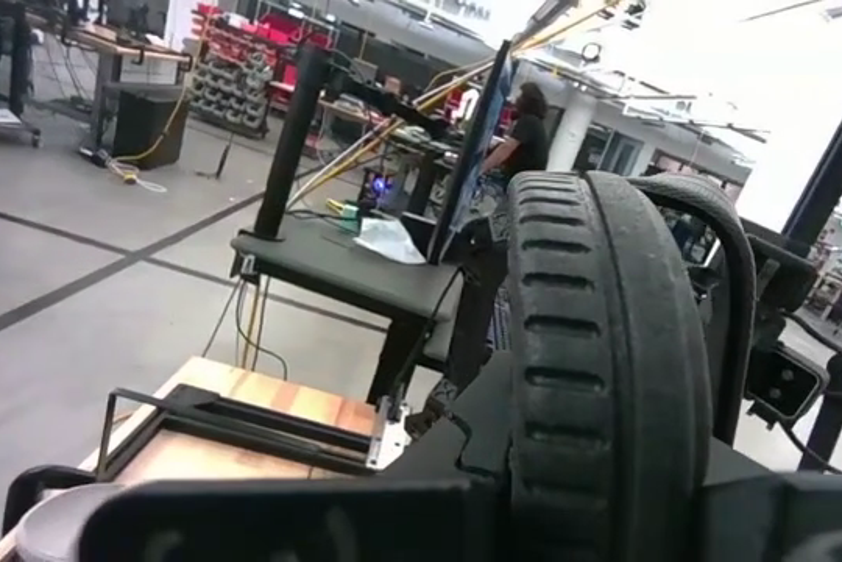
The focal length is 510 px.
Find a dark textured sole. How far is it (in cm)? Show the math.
Pixel: (610, 422)
Edge pixels: (515, 368), (705, 365)
Apparent size = √((705 − 515)² + (368 − 365)²) = 190 px
Physical size ≈ 2.6 cm
Distance from the camera = focal length × physical size / apparent size = 510 × 2.6 / 190 = 7.0 cm
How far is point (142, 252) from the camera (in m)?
2.89
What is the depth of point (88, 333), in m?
2.12
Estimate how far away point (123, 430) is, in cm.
65.9
